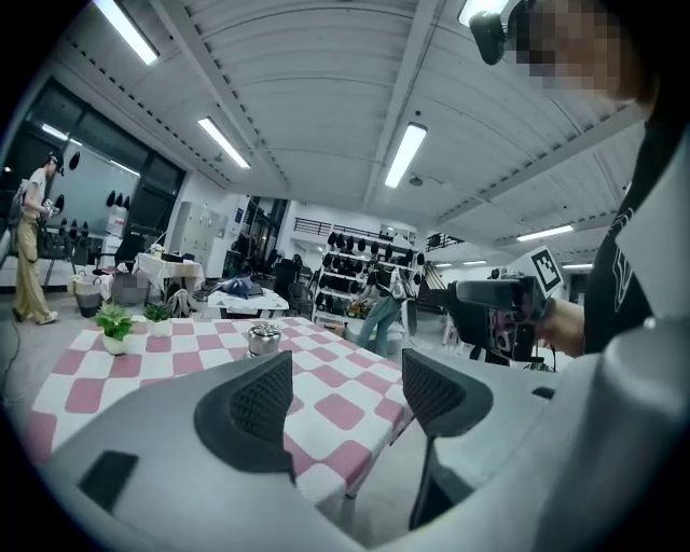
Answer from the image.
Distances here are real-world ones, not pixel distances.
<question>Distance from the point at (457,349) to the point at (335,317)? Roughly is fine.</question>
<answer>2.7m</answer>
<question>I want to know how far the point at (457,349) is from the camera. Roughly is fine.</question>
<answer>2.9m</answer>
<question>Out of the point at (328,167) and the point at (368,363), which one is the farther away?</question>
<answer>the point at (328,167)</answer>
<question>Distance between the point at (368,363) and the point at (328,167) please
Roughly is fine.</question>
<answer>3.1m</answer>
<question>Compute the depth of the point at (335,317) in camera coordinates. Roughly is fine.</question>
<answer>3.0m</answer>
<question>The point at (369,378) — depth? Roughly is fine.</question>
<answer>0.4m</answer>
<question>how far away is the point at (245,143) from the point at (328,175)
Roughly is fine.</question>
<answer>1.6m</answer>
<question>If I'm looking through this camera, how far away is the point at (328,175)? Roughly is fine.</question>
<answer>2.9m</answer>
